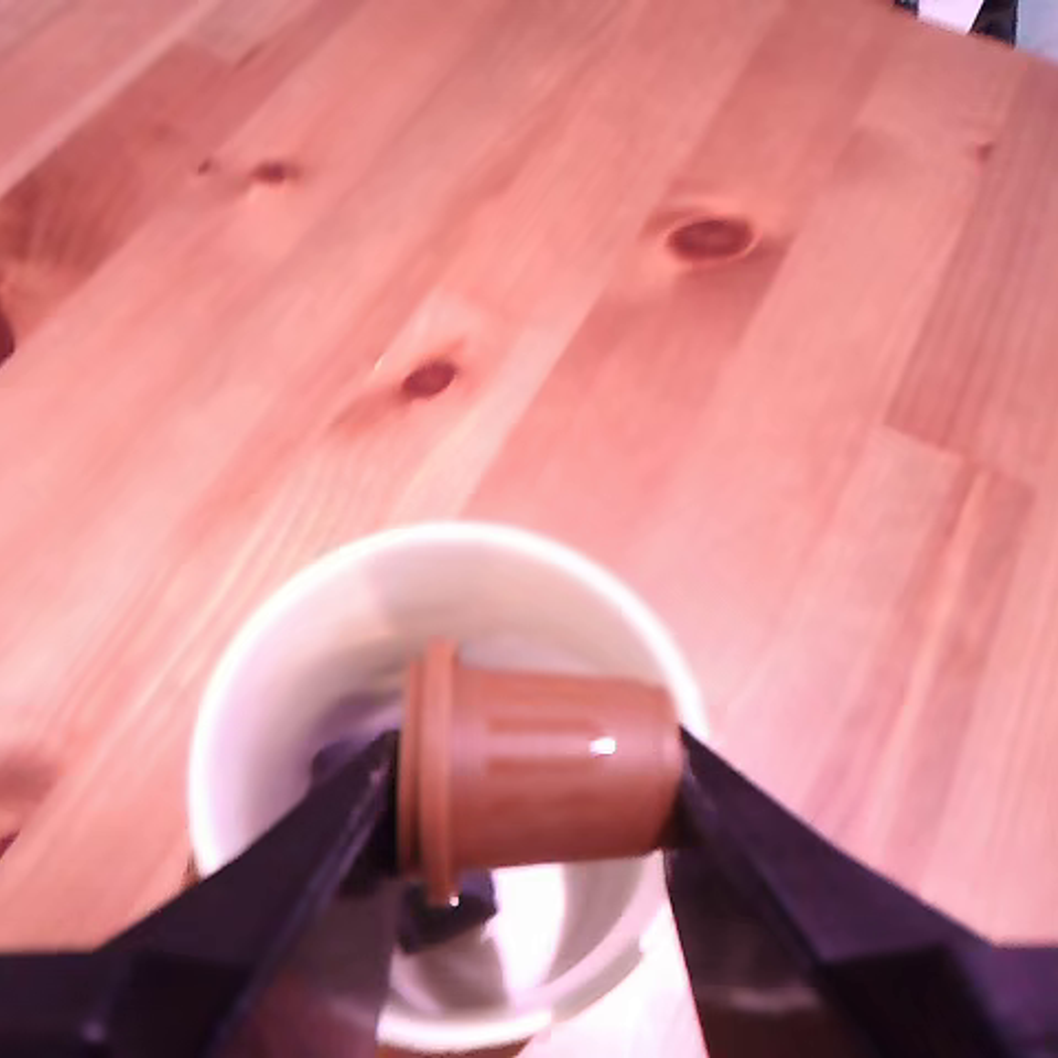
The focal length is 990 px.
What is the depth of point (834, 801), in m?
0.24
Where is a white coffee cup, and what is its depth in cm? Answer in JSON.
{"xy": [250, 686], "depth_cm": 16.8}
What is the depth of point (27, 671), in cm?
24.5
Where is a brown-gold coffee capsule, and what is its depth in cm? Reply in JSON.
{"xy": [536, 761], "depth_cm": 10.9}
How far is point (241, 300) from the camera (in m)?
0.31
